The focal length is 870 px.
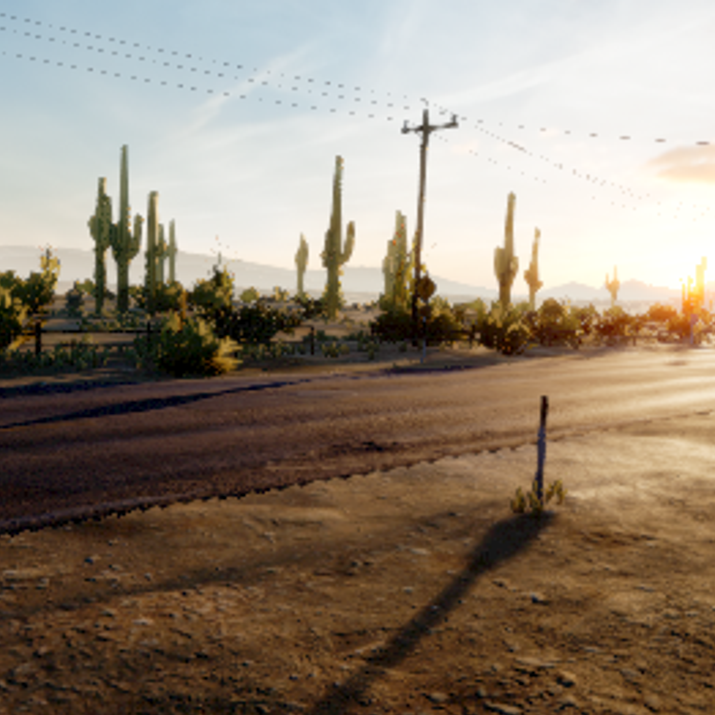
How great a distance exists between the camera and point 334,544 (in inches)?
276

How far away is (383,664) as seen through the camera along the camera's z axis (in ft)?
15.9

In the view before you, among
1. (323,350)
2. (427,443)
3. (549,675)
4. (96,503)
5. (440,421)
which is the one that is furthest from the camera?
(323,350)

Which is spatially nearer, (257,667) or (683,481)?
(257,667)

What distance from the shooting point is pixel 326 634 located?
17.1 feet

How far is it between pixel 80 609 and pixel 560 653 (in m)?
2.89

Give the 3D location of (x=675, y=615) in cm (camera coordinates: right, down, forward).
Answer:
(218, 178, 565)

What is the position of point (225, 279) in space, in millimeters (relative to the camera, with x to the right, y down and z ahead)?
(-8215, -4748, 58207)

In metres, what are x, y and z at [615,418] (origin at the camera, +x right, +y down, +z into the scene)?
(4.40, 1.09, 14.33)

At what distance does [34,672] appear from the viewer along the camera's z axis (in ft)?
14.9

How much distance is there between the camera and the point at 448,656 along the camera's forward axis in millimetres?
4969

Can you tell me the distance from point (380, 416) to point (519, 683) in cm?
913

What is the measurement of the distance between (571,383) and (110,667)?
16886mm

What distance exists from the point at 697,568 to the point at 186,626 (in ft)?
13.3

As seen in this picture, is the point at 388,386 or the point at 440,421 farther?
the point at 388,386

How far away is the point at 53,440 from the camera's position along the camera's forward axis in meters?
10.7

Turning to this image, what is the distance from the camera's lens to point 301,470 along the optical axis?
9337mm

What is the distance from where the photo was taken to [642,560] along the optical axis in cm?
687

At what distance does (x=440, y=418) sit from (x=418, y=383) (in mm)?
5486

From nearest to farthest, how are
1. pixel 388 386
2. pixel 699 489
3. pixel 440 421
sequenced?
pixel 699 489, pixel 440 421, pixel 388 386

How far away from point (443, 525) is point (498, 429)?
5.19 meters

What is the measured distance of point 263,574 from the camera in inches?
246

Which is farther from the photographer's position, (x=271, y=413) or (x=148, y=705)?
(x=271, y=413)
